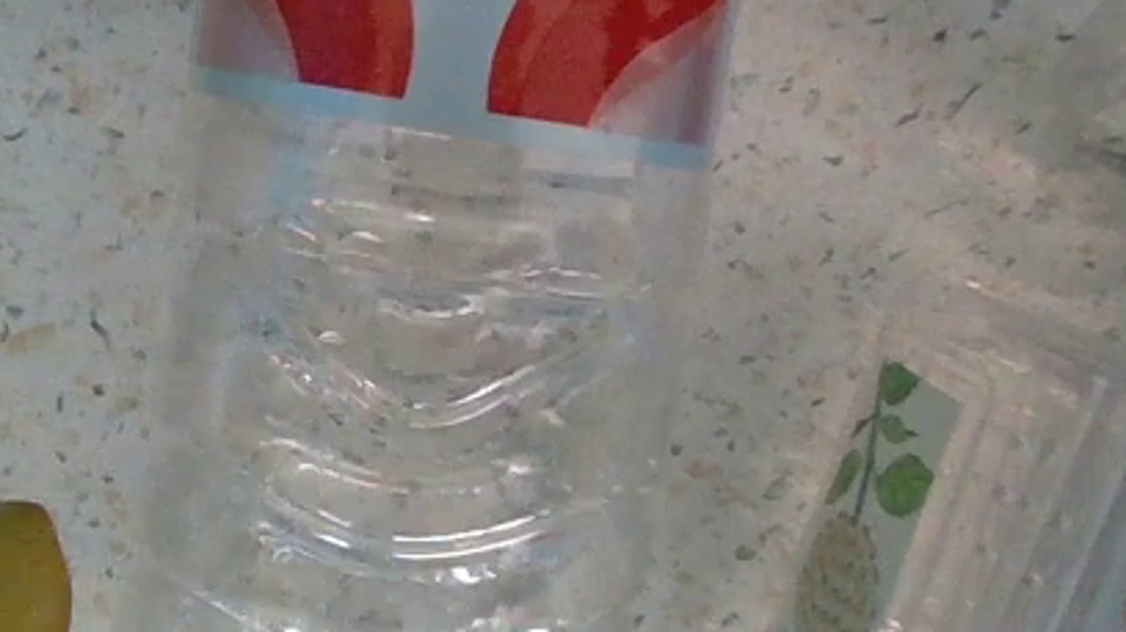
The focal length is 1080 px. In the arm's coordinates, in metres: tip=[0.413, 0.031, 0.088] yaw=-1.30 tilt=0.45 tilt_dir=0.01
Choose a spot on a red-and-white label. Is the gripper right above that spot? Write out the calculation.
Red-and-white label: at (484, 70)
Spot straight below the gripper: (539, 374)
Gap right in the picture ≈ -0.009 m
Gap up in the picture ≈ 0.043 m
Picture right, in the arm's axes = (cos(yaw), sin(yaw)) = (cos(-1.30), sin(-1.30)) = (0.267, -0.964)
Picture up, in the arm's axes = (-sin(yaw), cos(yaw)) = (0.964, 0.267)
Move = gap right × picture right + gap up × picture up = -0.009 × (0.267, -0.964) + 0.043 × (0.964, 0.267) = (0.039, 0.020) m
Goal = tip + move = (0.413, 0.031) + (0.039, 0.020) = (0.452, 0.051) m
Distance to move = √(0.039² + 0.020²) = 0.044 m
Lined up (within 0.02 m)? 0.044 ≥ 0.02, so no
